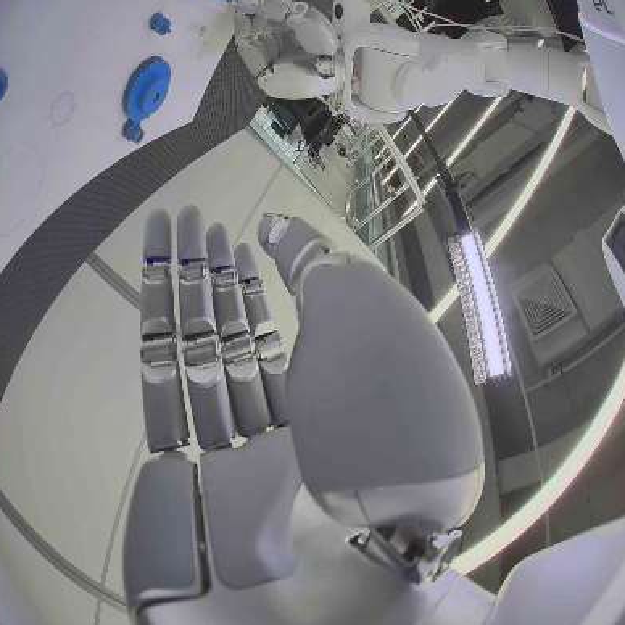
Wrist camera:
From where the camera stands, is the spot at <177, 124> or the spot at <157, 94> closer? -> spot at <157, 94>
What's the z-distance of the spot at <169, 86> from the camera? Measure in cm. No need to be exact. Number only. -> 17
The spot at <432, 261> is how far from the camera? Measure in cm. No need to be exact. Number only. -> 194
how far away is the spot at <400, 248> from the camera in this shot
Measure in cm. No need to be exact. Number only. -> 221
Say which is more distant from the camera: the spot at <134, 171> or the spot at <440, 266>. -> spot at <440, 266>
